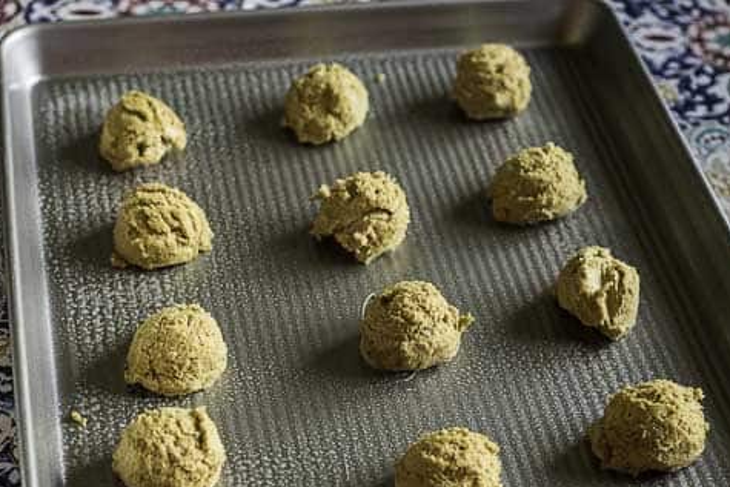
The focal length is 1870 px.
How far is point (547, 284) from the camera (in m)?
0.76
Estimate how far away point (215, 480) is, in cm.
68.4
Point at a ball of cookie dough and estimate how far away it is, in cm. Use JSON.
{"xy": [650, 427], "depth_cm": 68.7}
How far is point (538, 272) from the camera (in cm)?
76.7
